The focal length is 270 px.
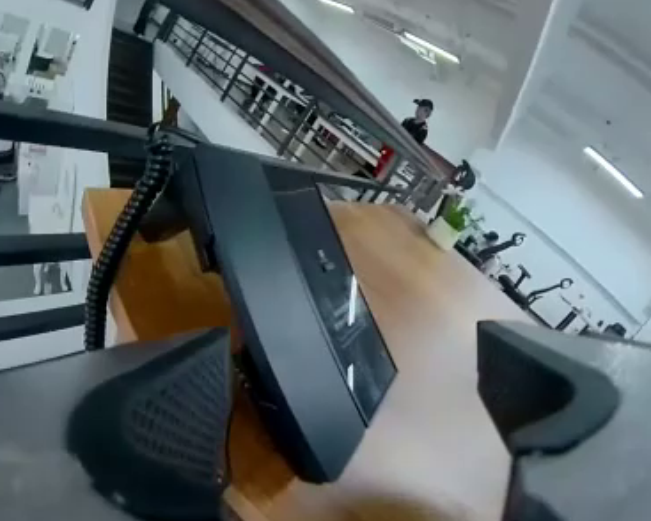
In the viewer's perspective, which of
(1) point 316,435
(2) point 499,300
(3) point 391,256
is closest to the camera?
(1) point 316,435

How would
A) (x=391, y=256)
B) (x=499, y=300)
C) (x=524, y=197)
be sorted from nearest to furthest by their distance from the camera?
(x=391, y=256) → (x=499, y=300) → (x=524, y=197)

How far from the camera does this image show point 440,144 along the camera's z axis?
4542mm

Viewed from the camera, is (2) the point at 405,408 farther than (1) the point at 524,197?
No

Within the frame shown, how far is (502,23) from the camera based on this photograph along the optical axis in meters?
2.205

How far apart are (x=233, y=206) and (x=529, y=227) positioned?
212.85 inches

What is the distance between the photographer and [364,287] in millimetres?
359

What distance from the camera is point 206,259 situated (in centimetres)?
13.4

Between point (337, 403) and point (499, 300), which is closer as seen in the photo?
point (337, 403)

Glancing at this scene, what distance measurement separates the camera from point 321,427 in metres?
0.139

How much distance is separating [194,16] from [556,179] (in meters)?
5.570

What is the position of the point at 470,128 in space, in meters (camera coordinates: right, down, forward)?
(2.769, -2.398, 4.191)

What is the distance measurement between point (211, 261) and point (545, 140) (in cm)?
564.5

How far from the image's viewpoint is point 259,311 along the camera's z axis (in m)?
0.137

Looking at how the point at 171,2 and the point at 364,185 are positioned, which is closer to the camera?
the point at 171,2

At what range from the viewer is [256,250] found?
0.147 m

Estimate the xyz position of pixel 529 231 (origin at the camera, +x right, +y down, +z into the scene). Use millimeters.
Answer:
(3652, -353, 4074)

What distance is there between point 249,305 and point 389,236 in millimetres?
504

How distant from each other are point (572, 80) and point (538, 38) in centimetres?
270.7

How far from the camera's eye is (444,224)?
78.1cm

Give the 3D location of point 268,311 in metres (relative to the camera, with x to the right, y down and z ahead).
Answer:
(-0.029, 0.026, 0.141)

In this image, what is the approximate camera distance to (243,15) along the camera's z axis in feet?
0.664
